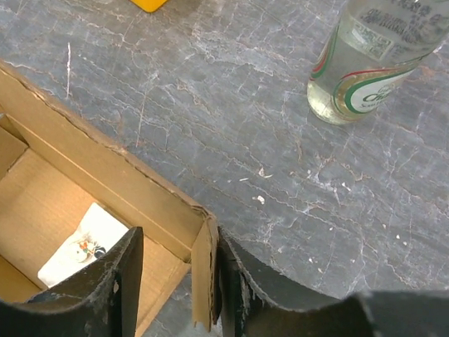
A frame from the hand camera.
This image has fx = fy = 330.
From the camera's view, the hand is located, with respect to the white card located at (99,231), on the right.
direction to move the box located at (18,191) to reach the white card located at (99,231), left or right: right
